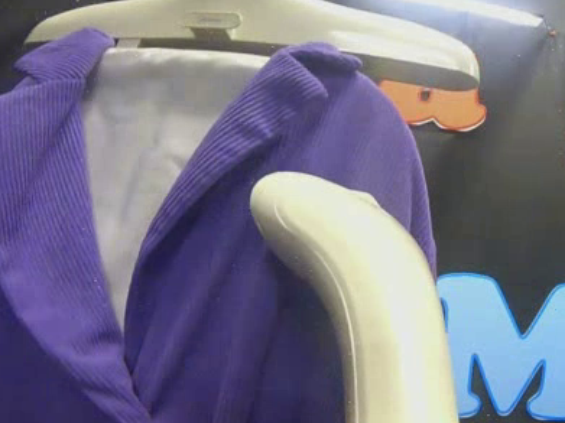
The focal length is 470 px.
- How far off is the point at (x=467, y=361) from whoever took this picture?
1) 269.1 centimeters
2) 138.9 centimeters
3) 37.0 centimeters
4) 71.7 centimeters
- 4) 71.7 centimeters
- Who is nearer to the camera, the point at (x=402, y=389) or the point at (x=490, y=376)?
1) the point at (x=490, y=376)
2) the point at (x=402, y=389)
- 2) the point at (x=402, y=389)
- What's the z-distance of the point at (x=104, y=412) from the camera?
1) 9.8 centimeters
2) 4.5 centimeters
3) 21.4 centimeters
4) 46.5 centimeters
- 3) 21.4 centimeters
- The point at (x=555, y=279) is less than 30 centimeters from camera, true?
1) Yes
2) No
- 2) No
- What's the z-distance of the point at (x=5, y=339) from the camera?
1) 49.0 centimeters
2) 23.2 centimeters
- 2) 23.2 centimeters
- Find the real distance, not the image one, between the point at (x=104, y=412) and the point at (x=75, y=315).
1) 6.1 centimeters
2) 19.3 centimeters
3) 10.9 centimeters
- 1) 6.1 centimeters
